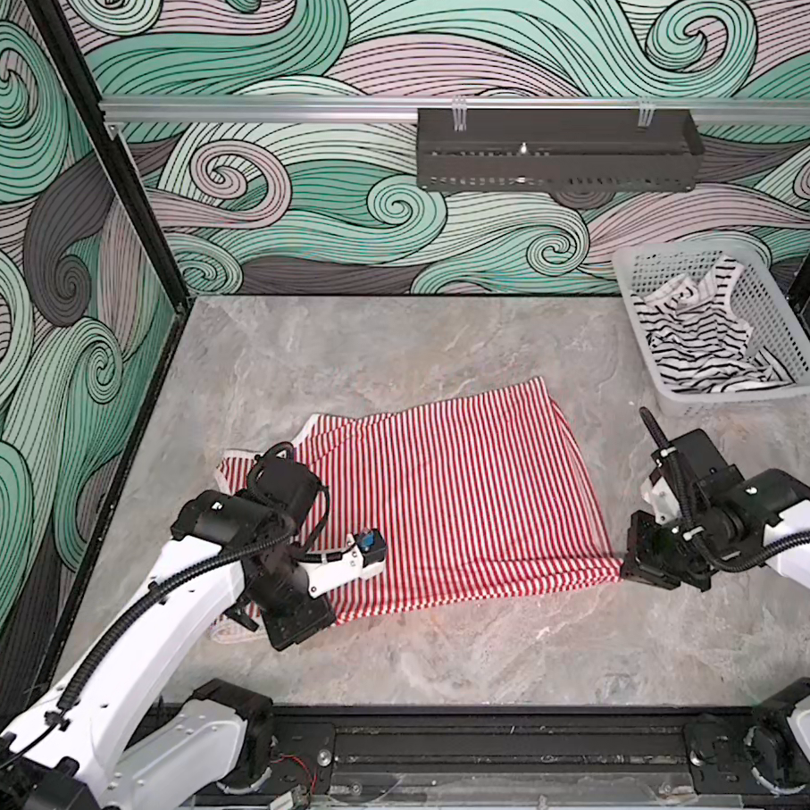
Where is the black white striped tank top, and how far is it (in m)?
(699, 341), 1.133 m
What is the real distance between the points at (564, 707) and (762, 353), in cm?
64.9
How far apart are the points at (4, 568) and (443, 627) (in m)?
0.55
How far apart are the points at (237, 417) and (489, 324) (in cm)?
46.7
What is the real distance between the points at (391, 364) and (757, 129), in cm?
70.1
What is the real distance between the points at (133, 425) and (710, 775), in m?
0.99
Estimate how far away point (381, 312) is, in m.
1.22
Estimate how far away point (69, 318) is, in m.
0.94
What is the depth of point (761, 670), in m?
0.82
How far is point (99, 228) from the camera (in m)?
1.02
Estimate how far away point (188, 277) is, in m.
1.24
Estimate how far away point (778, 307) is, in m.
1.09
